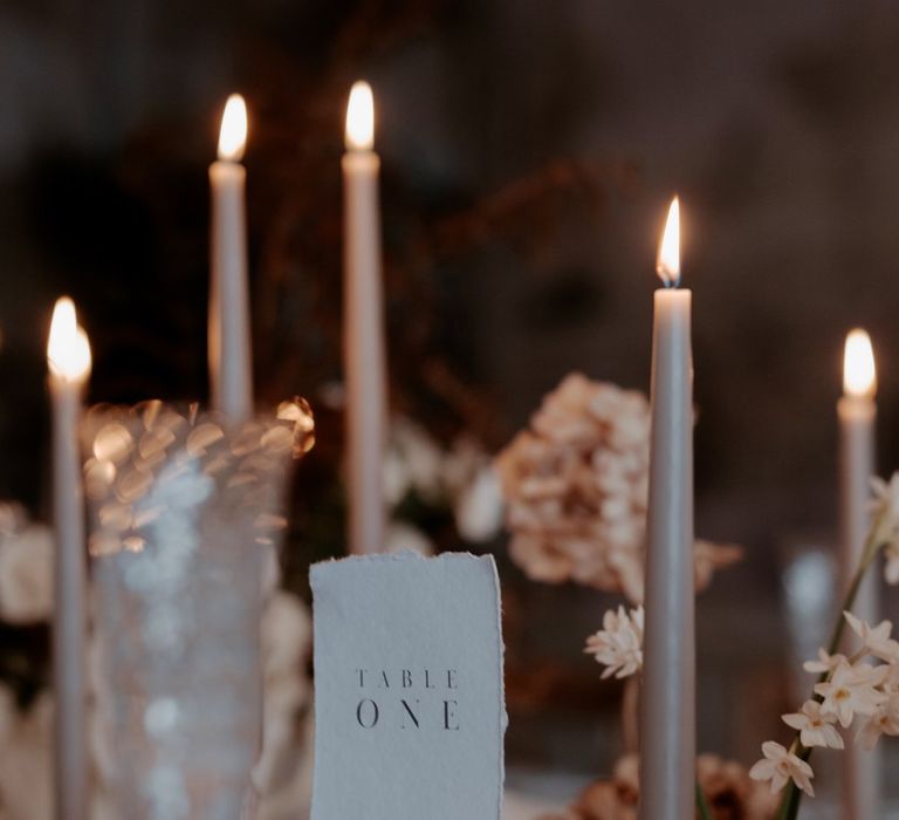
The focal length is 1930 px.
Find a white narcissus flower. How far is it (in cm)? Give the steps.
Location: (618, 643)
Edge pixels: (610, 676), (623, 607)
Size in pixels = sqrt((623 - 610)^2 + (676 - 607)^2) = 70 px
Physical size: about 2.7 cm
Distance from the camera = focal length * physical size / size in pixels = 1930 * 2.7 / 70 = 74.4 cm
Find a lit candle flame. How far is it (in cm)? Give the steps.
Location: (670, 247)
Edge pixels: (667, 286), (674, 197)
Size in pixels = sqrt((674 - 667)^2 + (286 - 197)^2) = 89 px
Physical size: about 3.4 cm
Distance from the camera = focal length * physical size / size in pixels = 1930 * 3.4 / 89 = 73.7 cm
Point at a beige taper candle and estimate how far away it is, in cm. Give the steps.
Location: (364, 332)
Edge pixels: (361, 82), (364, 553)
Size in pixels = sqrt((364 - 361)^2 + (553 - 82)^2) = 471 px
Physical size: about 22.2 cm
Distance from the camera = focal length * physical size / size in pixels = 1930 * 22.2 / 471 = 91.0 cm
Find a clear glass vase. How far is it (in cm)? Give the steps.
Location: (183, 599)
Edge pixels: (169, 817), (193, 412)
Size in pixels = sqrt((193 - 169)^2 + (817 - 412)^2) = 406 px
Physical size: about 15.7 cm
Distance from the camera = focal length * physical size / size in pixels = 1930 * 15.7 / 406 = 74.6 cm
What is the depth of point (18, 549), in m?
1.121
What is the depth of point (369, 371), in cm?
90.4
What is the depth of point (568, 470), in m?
0.930
